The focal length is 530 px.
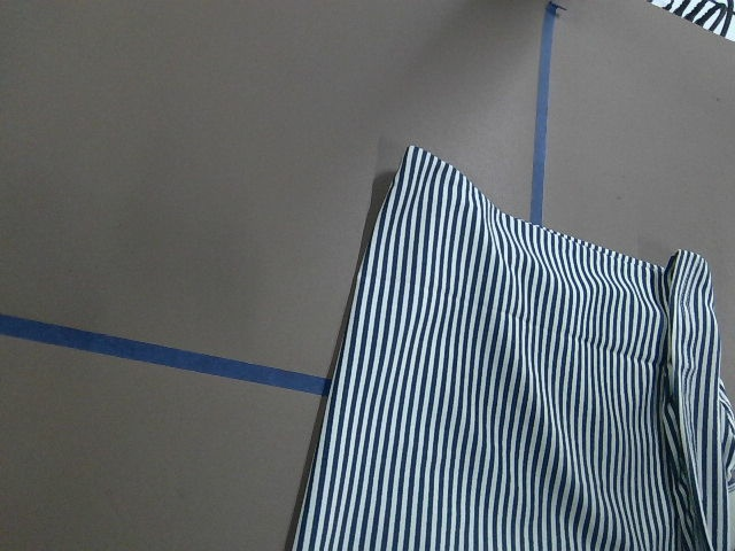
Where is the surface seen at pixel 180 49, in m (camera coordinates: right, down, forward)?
(-0.117, -0.144, 0.335)

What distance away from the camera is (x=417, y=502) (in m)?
0.308

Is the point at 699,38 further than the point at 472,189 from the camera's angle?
Yes

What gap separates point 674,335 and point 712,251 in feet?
0.321

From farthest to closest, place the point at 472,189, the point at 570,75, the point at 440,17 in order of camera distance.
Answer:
the point at 570,75 > the point at 440,17 > the point at 472,189

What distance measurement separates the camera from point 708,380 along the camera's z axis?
0.385 m

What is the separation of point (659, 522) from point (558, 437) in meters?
0.095

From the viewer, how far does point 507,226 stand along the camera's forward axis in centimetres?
37.8

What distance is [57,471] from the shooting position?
259 millimetres

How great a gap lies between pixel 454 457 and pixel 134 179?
0.248 m

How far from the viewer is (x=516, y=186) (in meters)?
0.391

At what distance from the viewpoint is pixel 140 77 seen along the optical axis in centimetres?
32.2

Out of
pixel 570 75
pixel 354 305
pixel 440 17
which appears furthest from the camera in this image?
pixel 570 75

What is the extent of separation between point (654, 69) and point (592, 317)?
0.250 metres

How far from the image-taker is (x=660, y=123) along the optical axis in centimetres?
45.4

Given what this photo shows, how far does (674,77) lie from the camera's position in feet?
1.557

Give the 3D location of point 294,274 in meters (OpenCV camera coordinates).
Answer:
(-0.044, -0.002, 0.321)

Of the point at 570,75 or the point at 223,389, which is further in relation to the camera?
the point at 570,75

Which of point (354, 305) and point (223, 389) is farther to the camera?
point (354, 305)

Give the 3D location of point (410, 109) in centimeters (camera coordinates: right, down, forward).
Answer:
(3.0, -12.0, 37.9)

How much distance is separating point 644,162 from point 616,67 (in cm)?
8.9

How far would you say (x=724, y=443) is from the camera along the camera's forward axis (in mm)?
372

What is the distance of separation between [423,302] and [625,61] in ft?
0.992
